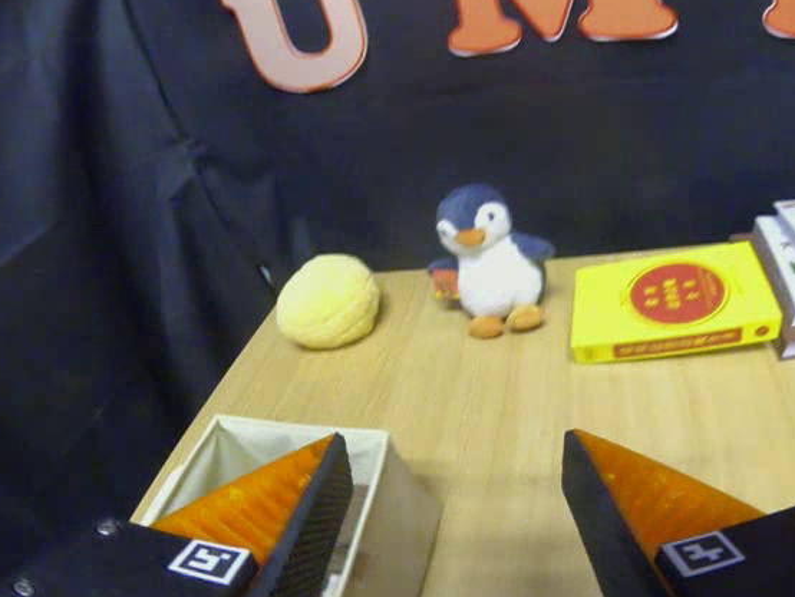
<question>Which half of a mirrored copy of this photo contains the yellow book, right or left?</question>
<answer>left</answer>
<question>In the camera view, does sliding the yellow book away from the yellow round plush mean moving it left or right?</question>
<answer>right</answer>
